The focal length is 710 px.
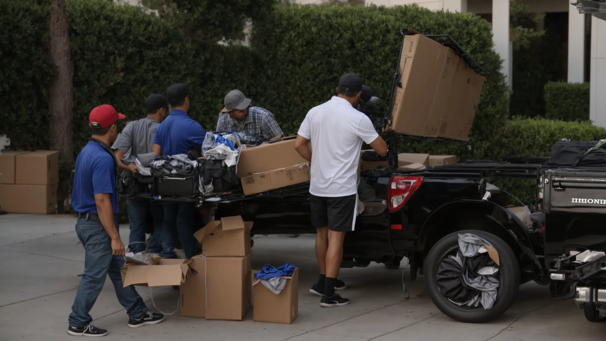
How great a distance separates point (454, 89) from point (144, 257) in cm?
366

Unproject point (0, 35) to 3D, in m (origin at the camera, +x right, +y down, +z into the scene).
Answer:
(-4.47, -1.99, 10.45)

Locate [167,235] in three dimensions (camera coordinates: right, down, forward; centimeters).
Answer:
(-133, 64, 696)

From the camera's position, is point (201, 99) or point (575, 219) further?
point (201, 99)

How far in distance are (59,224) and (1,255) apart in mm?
2059

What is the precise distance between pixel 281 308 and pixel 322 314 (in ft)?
1.61

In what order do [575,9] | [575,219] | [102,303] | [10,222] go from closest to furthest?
1. [575,219]
2. [102,303]
3. [10,222]
4. [575,9]

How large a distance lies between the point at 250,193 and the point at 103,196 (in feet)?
4.66

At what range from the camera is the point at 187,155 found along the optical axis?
6.59 meters

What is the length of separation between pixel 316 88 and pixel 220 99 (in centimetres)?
158

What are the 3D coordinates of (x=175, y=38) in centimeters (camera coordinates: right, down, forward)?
(-204, -211, 1133)

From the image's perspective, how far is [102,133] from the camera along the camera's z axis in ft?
18.5

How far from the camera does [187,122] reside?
6.79 metres

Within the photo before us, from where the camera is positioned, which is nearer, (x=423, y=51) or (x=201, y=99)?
(x=423, y=51)

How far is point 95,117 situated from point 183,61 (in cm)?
586

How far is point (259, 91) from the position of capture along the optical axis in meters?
11.6

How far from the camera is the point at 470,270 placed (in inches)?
226

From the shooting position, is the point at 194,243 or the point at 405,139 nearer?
the point at 194,243

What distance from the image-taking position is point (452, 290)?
5.82 meters

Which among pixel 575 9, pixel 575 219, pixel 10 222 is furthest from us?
pixel 575 9

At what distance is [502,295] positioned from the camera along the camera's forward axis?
5660 mm

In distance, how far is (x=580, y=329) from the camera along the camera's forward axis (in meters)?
5.68

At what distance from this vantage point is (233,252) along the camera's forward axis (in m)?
6.06
